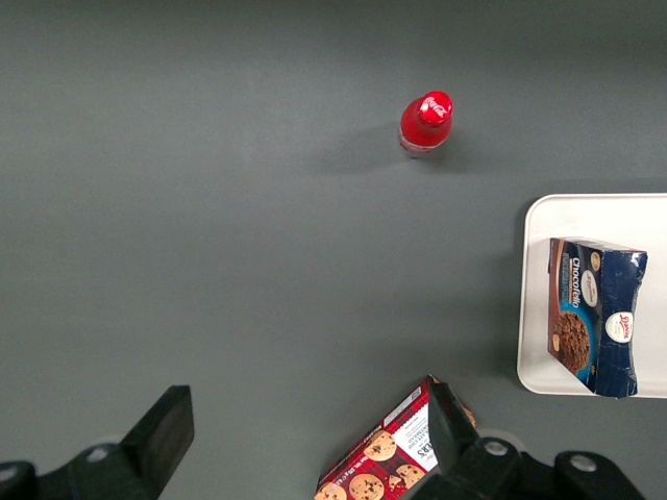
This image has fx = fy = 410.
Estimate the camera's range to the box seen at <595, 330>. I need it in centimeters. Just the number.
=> 40.5
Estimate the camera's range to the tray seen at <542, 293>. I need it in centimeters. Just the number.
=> 53.8
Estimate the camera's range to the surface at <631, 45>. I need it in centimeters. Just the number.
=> 49.2
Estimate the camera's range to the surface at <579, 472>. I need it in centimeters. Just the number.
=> 9.1
